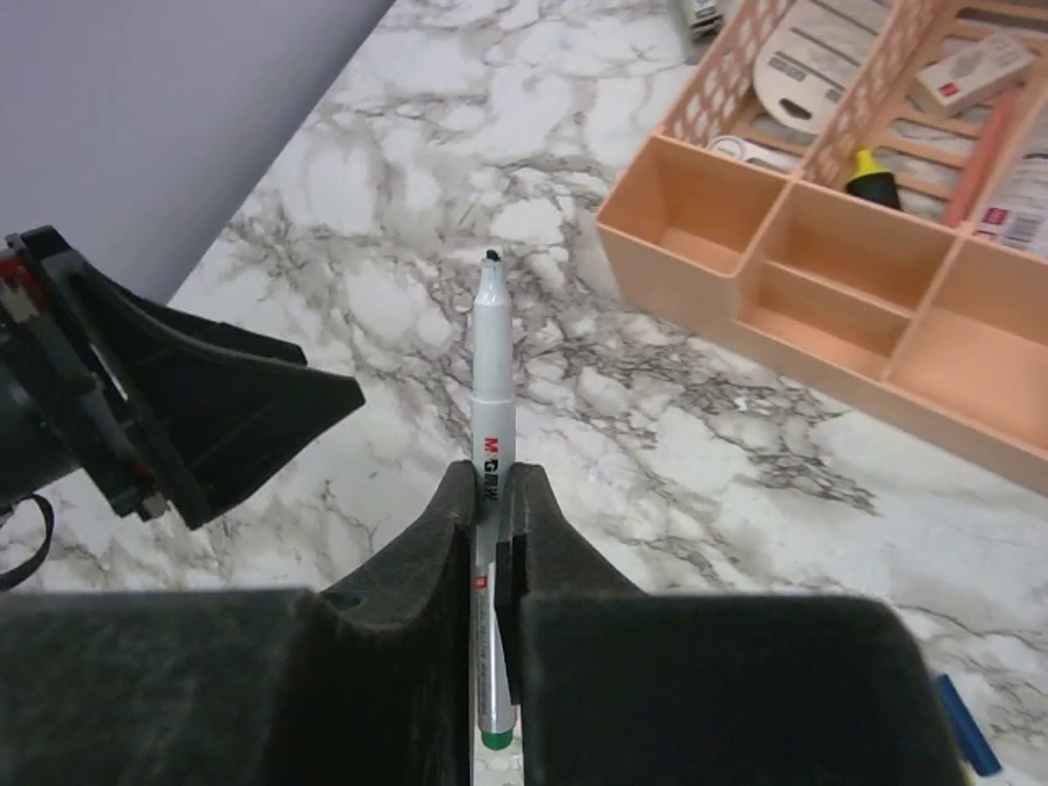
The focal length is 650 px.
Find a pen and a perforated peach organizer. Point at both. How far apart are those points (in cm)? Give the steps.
Pen: at (493, 318), depth ≈ 13.1 cm
Perforated peach organizer: at (889, 310), depth ≈ 31.0 cm
Gap across the image ≈ 18.4 cm
Depth gap = 31.0 − 13.1 = 17.9 cm
Distance = √(gap across the image² + depth gap²) = √(18.4² + 17.9²) = 25.7 cm
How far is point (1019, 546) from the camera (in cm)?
31.3
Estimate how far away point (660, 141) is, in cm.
35.2
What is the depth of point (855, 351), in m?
0.356
